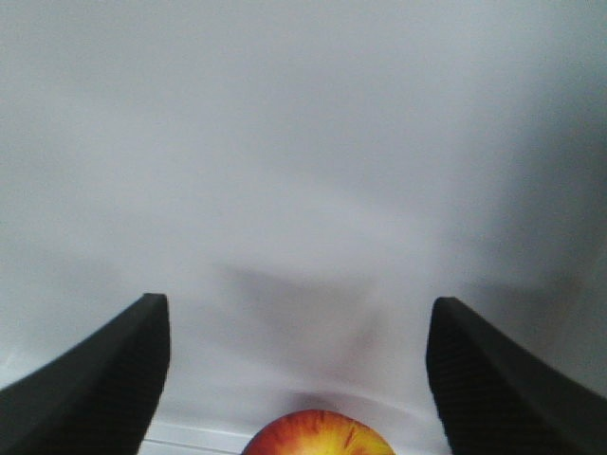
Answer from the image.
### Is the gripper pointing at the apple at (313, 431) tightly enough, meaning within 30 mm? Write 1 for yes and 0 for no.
0

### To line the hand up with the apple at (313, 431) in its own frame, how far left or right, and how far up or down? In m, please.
Right by 0.005 m, down by 0.076 m

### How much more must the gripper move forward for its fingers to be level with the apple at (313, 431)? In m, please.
About 0.041 m

